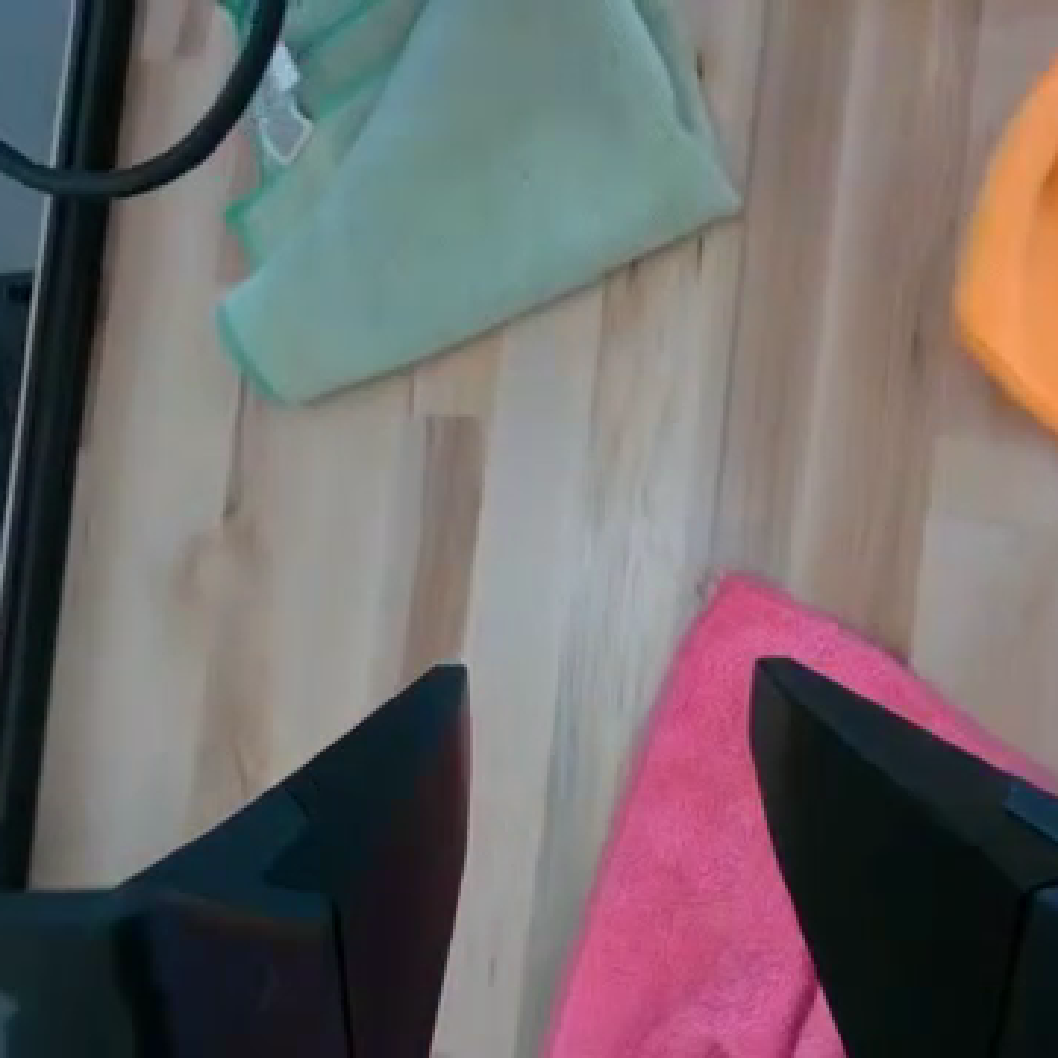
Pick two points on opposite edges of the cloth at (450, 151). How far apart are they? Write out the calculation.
Real span ≈ 22.3 cm
Edge pixels: (234, 226), (692, 69)
Span in pixels = √((692 - 234)² + (226 - 69)²) = 484 px
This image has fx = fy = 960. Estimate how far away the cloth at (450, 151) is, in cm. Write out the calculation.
Distance from the camera = focal length × real span / span in pixels = 960 × 22.3 / 484 = 44.2 cm
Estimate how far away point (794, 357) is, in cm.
36.3
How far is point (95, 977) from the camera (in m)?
0.035
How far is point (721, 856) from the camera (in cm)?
35.8
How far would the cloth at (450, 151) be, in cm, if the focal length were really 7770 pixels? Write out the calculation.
Distance from the camera = focal length × real span / span in pixels = 7770 × 22.3 / 484 = 358.0 cm
